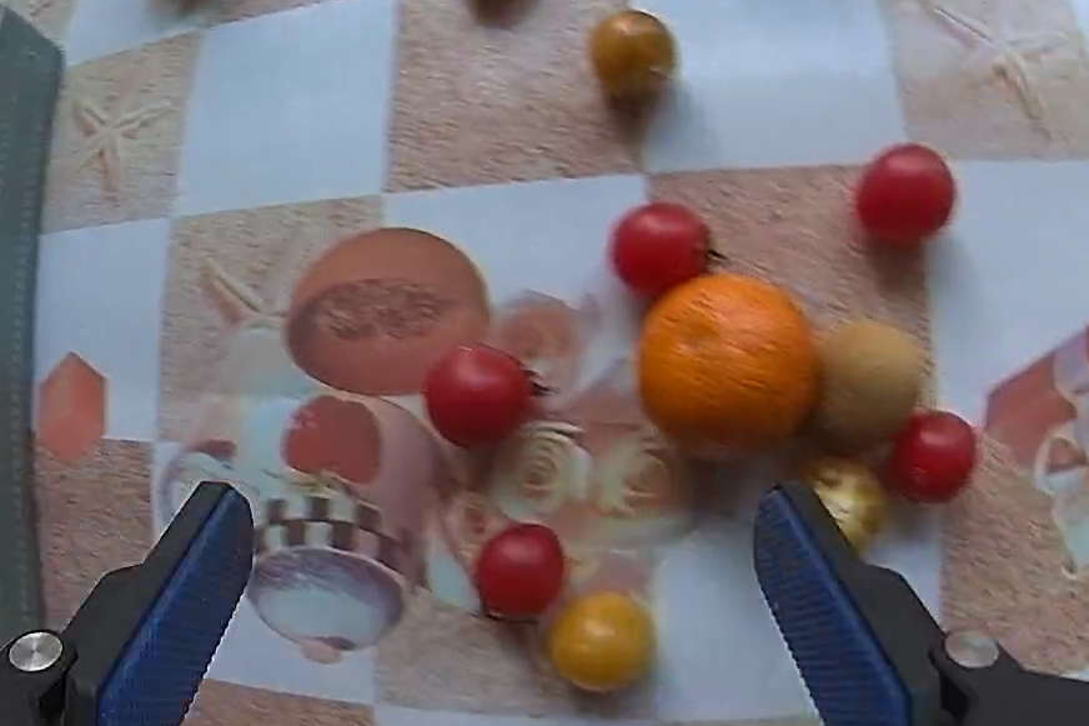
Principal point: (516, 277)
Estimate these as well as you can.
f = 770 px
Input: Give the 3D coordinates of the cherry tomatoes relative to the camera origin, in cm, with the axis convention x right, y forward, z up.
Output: (-0.5, 15.8, -2.1)
